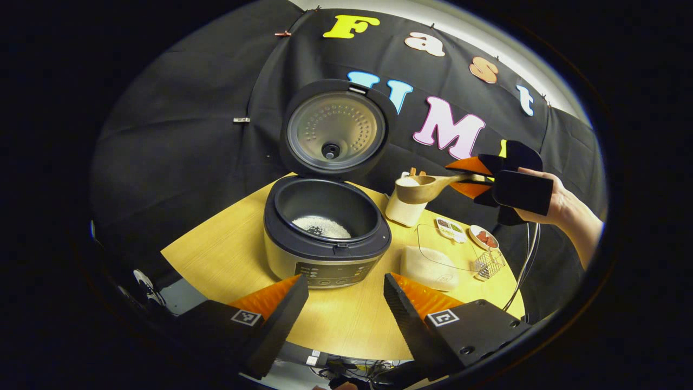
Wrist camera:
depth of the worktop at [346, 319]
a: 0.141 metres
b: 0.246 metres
b
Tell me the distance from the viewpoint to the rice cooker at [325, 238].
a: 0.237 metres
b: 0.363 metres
a
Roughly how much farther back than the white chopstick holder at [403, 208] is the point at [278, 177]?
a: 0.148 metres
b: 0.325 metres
b
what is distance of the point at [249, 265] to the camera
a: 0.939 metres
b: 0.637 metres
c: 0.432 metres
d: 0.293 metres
d
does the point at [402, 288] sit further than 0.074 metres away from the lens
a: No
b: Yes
b
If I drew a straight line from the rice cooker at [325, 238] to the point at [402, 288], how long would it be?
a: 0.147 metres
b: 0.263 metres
a
